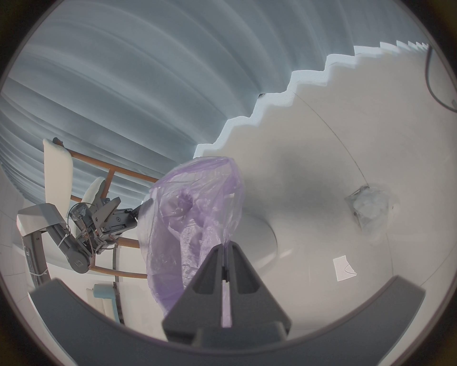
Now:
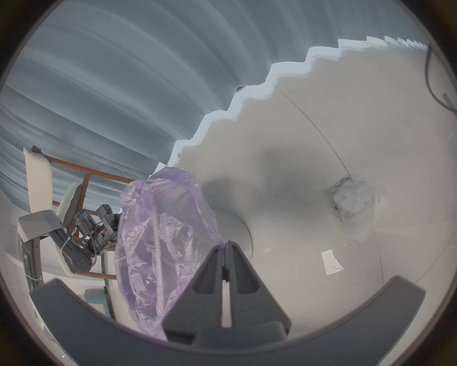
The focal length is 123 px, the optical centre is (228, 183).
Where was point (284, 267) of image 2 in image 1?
[304, 268]
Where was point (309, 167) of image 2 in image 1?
[330, 175]
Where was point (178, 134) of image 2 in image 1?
[201, 138]
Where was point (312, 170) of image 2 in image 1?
[333, 178]
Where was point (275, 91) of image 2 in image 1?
[297, 99]
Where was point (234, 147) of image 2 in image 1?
[258, 153]
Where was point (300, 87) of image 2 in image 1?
[320, 95]
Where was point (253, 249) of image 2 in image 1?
[277, 251]
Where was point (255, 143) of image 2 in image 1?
[279, 150]
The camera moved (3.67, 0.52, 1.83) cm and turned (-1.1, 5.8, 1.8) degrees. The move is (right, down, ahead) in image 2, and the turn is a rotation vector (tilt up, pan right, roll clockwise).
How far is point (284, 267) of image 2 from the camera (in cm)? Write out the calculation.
In image 1: (304, 268)
Lens distortion: too large to triangulate
Depth by eye ≈ 21.9 cm
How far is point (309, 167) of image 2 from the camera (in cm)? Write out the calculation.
In image 1: (330, 175)
Lens distortion: too large to triangulate
Depth by eye ≈ 25.2 cm
